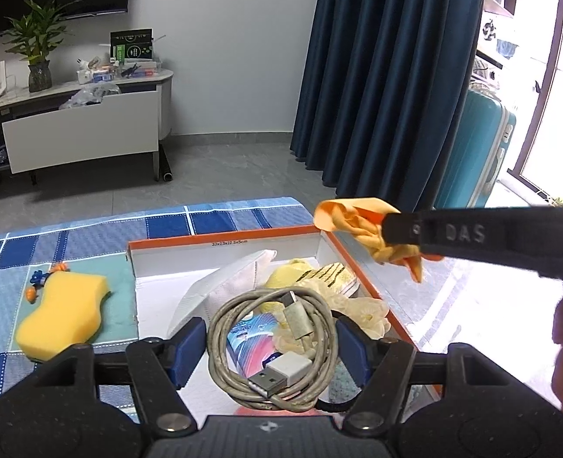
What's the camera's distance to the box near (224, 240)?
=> Roughly 0.36 m
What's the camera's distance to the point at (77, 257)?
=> Roughly 0.35 m
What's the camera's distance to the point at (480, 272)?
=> Roughly 1.15 m
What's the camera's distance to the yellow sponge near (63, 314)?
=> Roughly 0.24 m
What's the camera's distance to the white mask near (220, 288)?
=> Roughly 0.25 m
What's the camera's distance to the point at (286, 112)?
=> Roughly 1.76 m
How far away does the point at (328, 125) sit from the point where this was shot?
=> Roughly 1.48 m
